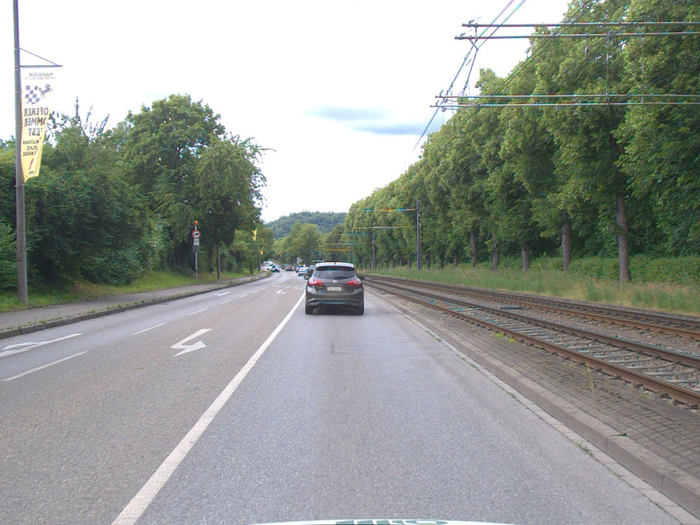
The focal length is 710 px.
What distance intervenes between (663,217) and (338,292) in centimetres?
1710

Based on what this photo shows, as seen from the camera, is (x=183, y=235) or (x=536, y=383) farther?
(x=183, y=235)

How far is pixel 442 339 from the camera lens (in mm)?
14154

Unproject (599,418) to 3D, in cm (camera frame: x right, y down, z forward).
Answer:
(230, 137, 651)

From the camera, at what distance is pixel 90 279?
3466cm

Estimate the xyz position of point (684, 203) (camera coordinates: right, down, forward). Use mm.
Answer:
(12459, -2109, 26187)

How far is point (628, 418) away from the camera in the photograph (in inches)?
246

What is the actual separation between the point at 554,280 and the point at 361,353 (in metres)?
24.5

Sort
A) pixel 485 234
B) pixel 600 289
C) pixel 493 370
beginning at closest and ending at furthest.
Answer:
pixel 493 370, pixel 600 289, pixel 485 234

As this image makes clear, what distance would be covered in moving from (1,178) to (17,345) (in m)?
13.6

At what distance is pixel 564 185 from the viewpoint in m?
36.8

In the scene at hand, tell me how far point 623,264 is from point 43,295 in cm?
2549

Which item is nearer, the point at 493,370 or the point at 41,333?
the point at 493,370

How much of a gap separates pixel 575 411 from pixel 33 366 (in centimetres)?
804

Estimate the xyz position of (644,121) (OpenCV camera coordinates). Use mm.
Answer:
(10451, -4747, 24959)

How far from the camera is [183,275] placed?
192 feet

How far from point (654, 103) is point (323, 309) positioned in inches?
552

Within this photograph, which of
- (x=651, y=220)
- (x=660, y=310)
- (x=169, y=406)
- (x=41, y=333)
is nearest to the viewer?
(x=169, y=406)

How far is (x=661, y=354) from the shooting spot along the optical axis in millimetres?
11472

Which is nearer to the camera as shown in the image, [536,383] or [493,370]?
[536,383]

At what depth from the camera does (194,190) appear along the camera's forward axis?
187ft

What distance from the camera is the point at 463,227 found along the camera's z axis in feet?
204

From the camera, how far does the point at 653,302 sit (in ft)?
73.1
